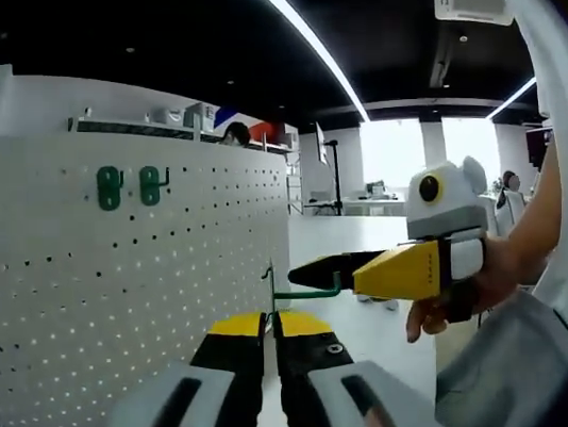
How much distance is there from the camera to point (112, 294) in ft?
0.569

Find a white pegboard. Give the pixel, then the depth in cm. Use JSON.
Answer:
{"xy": [83, 297], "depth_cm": 14.3}

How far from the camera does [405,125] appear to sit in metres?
4.765

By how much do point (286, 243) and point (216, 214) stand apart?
0.739 feet

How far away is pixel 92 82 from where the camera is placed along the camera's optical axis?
1.532 metres

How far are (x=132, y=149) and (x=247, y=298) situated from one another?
306 millimetres

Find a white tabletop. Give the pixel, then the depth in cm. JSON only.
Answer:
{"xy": [360, 318], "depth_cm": 46.2}

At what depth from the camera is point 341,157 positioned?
5.436 meters

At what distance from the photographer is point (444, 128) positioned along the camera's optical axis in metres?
4.295

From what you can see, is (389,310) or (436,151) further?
(436,151)

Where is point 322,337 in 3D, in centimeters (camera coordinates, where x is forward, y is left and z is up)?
(8.1, -1.7, -5.0)

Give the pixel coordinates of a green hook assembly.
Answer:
(271,284)

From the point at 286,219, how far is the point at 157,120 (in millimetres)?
2626

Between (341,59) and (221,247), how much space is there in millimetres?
3570

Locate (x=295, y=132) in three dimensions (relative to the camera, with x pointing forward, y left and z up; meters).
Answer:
(5.104, -0.284, 1.911)

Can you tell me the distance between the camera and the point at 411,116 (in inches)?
181.89

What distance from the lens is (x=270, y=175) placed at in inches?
17.38

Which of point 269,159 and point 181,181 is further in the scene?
point 269,159

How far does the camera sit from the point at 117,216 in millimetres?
184

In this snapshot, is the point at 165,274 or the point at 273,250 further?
the point at 273,250
